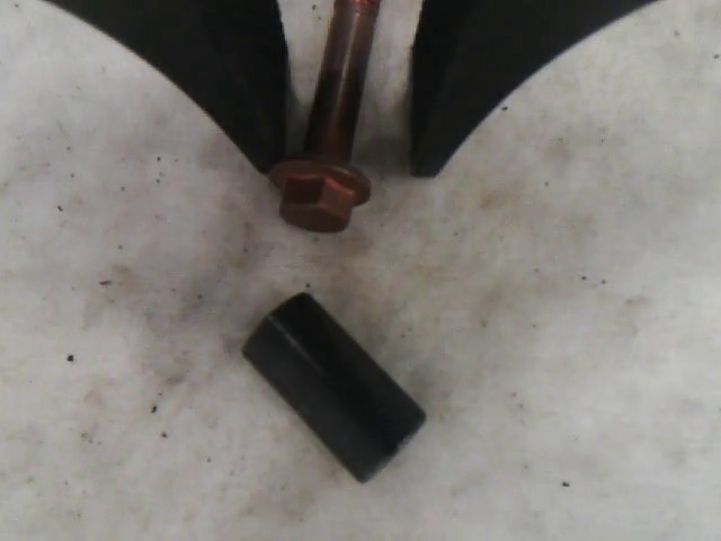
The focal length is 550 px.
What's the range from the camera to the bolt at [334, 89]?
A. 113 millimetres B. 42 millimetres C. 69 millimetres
A
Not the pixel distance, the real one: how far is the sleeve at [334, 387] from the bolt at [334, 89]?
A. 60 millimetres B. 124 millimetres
A
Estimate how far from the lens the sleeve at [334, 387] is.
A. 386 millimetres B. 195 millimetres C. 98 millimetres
C
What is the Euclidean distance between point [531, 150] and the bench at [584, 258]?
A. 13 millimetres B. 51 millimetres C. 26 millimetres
C
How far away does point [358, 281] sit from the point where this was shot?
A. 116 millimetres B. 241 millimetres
A
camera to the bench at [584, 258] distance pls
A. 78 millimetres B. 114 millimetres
B
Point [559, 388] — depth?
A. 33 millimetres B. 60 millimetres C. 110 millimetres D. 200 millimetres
C
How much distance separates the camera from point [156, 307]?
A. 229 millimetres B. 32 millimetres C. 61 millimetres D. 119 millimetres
D
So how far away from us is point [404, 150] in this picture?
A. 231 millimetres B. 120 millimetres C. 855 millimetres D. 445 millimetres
B
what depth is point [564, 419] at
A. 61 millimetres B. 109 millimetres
B
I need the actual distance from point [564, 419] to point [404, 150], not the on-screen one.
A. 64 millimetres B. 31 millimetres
A
